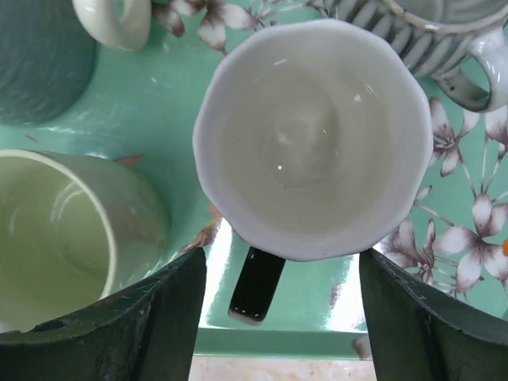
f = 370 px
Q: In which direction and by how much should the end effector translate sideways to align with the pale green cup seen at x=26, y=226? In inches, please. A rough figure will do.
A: Left: 6 in.
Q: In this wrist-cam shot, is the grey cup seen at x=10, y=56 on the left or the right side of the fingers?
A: Left.
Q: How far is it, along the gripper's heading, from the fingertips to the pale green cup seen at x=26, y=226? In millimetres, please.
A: 44 mm.
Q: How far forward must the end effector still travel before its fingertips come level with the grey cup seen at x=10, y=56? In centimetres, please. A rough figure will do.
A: 8 cm.
